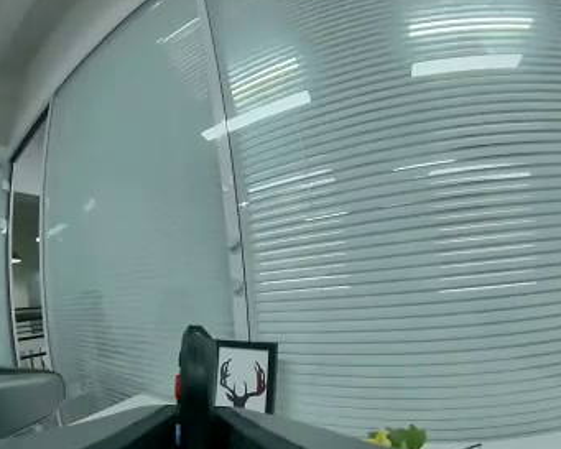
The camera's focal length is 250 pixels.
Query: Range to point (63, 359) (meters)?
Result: Approximately 0.737 meters.
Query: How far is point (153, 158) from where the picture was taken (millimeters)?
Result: The depth is 699 millimeters.
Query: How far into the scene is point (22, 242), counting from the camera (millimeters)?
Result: Maybe 1455 millimeters.
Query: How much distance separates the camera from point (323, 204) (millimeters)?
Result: Its depth is about 530 millimeters.
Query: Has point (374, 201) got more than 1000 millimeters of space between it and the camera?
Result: no
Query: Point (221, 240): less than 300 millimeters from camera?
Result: no
